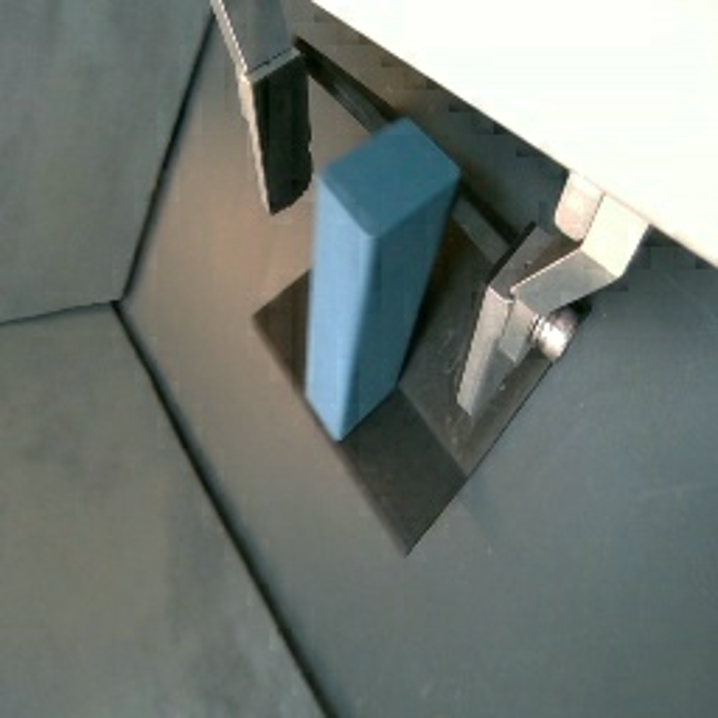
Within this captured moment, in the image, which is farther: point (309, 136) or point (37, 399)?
point (37, 399)

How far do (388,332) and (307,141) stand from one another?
0.198ft

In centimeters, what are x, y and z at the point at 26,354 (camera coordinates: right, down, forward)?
(-26.3, -0.3, 35.1)

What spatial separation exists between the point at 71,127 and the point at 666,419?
0.371m

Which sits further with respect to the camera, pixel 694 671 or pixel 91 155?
pixel 91 155

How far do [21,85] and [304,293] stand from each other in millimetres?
229

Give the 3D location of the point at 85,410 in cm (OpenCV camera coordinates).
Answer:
(-20.3, 3.0, 33.3)

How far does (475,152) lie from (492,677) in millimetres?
188

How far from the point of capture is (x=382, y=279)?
0.139m

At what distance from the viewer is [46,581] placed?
0.288 metres

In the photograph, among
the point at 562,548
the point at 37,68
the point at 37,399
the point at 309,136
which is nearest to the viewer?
the point at 309,136

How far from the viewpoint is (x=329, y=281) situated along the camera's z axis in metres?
0.149

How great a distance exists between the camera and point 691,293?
16.0 cm

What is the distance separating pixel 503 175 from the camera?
7.63 inches

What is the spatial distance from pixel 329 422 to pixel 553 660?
12.9cm

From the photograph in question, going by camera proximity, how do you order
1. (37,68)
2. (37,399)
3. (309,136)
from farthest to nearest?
(37,399), (37,68), (309,136)

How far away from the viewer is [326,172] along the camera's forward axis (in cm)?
13.0

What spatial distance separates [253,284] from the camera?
28.2 centimetres

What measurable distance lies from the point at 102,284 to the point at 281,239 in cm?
18.2

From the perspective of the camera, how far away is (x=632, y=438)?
6.83 inches

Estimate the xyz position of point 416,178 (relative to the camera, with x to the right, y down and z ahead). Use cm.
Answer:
(2.0, -4.2, 13.4)

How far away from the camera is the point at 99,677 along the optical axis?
0.268 meters

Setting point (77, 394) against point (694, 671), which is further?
point (77, 394)
